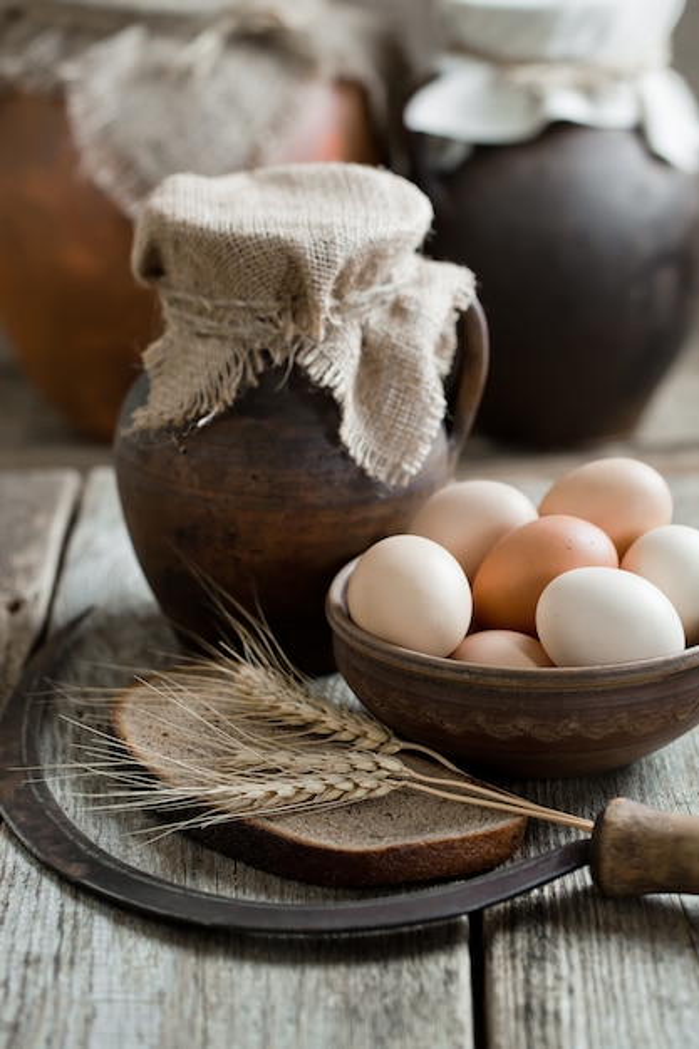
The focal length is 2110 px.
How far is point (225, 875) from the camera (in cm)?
74.3
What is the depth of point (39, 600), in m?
0.955
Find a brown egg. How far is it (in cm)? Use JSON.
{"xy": [533, 567], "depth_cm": 78.4}
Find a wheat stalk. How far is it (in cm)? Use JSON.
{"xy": [260, 749], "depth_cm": 79.2}
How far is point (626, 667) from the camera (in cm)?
73.3
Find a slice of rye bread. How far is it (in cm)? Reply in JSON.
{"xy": [327, 831], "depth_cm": 74.1}
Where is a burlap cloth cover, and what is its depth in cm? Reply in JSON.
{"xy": [304, 302], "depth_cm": 82.2}
